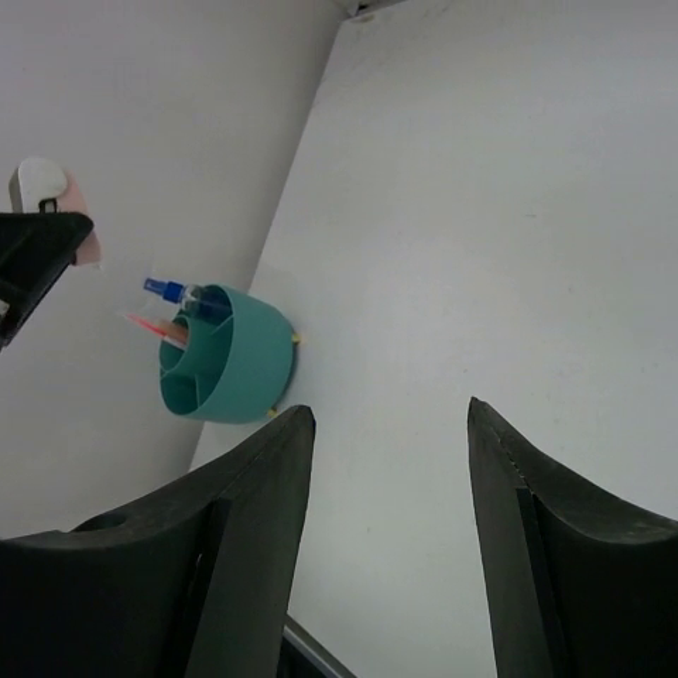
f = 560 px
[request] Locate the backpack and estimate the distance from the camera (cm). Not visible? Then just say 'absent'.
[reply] absent
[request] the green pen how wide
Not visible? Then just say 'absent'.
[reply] absent
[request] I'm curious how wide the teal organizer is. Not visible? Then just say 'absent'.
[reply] About 11.1 cm.
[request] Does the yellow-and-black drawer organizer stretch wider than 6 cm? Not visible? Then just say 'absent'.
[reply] absent
